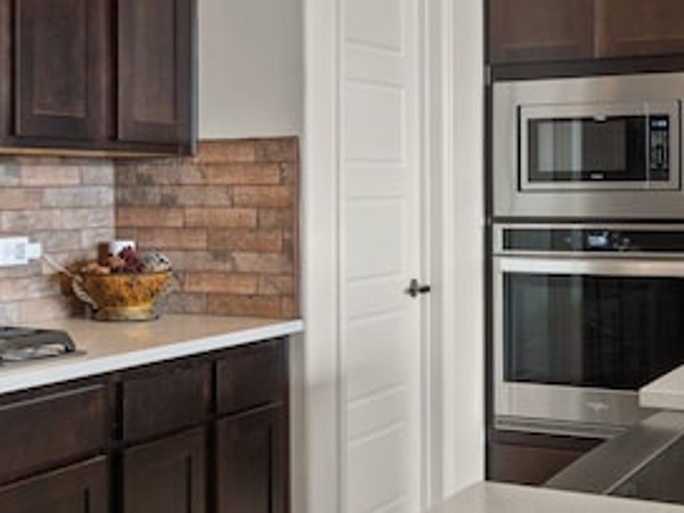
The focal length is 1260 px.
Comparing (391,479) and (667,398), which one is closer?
(667,398)

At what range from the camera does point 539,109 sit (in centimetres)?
487

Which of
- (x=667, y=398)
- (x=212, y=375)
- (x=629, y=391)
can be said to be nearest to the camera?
(x=667, y=398)

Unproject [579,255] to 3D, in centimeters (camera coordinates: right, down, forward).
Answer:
(89, -1, 480)

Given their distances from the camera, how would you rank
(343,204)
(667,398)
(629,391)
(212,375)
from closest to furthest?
(667,398)
(212,375)
(343,204)
(629,391)

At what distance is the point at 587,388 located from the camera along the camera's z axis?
483 cm

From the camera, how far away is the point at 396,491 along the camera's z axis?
4.49 metres

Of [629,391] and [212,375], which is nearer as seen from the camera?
[212,375]

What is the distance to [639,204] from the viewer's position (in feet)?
15.4

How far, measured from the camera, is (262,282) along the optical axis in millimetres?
3756

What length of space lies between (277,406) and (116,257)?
2.08 feet

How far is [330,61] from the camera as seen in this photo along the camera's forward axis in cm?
385

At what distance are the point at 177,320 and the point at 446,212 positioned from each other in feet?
4.66

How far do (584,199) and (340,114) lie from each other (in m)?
1.27

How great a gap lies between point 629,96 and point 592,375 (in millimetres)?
1057

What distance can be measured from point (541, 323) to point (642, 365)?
41 centimetres

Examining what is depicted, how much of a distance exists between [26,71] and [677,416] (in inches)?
70.6

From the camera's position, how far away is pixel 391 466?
14.6 feet

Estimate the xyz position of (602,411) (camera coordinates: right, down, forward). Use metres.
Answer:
(0.97, 0.58, 4.81)

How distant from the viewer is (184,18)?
12.4ft

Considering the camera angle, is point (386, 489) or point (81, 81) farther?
point (386, 489)

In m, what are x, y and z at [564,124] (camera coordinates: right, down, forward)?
(0.85, -0.51, 4.83)

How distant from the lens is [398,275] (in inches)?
179
